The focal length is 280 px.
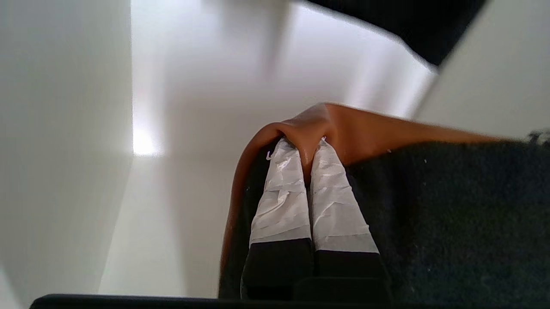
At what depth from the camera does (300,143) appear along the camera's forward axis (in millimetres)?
119

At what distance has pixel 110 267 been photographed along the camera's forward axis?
0.466 metres

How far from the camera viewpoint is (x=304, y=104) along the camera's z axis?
0.715 meters

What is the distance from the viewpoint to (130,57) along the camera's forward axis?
579mm
